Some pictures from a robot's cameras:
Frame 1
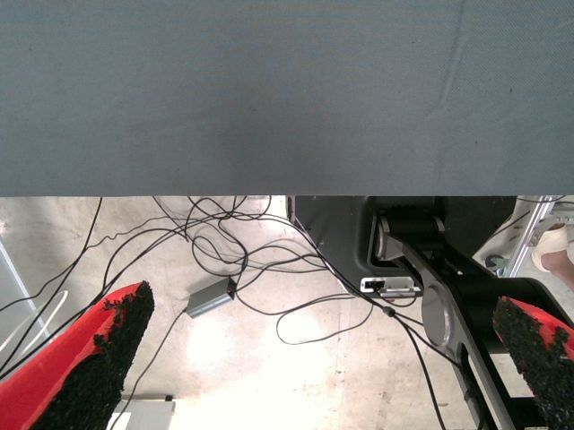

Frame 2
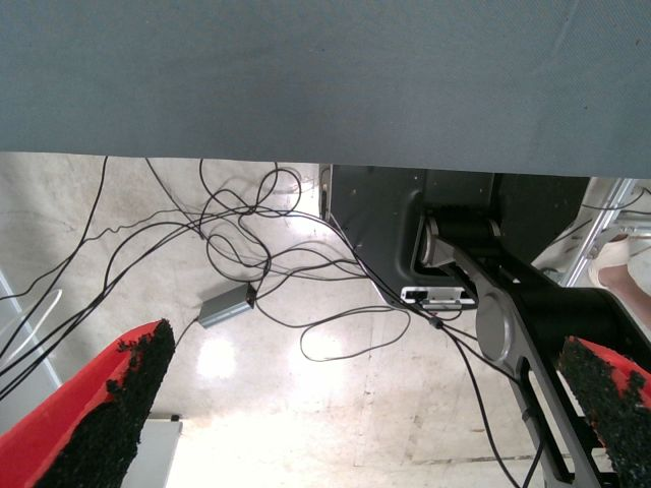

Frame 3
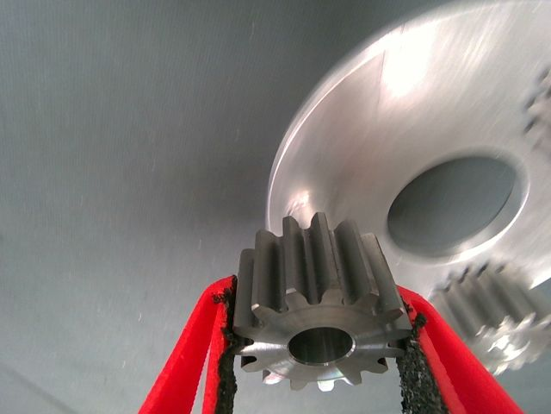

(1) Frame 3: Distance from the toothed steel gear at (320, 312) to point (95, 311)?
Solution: Around 0.4ft
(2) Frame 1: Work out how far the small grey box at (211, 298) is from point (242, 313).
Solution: Around 0.8ft
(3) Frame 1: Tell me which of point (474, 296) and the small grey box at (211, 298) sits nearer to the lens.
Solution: Point (474, 296)
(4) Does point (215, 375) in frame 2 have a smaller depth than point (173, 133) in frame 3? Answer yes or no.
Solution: No
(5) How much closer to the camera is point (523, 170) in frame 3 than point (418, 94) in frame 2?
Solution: 0.3ft
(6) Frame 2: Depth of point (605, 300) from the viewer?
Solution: Around 1.8ft
